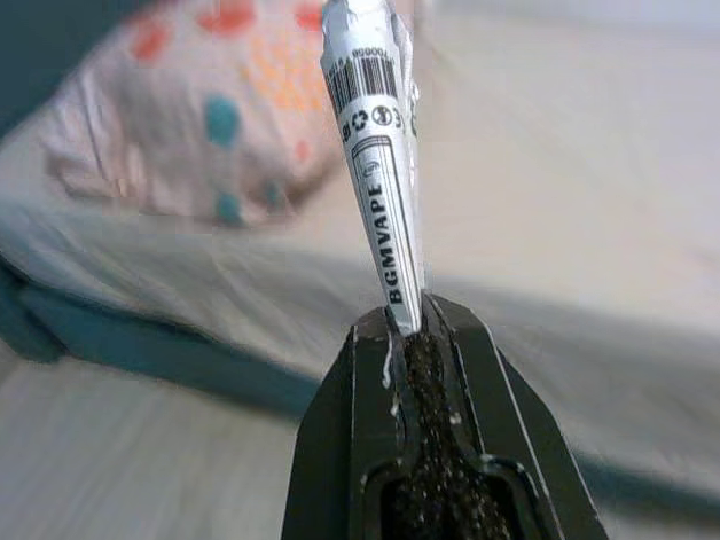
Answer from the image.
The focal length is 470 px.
<question>Locate a silvery wrapper and estimate the distance from the camera (millimeters).</question>
<answer><377, 143>, 82 millimetres</answer>
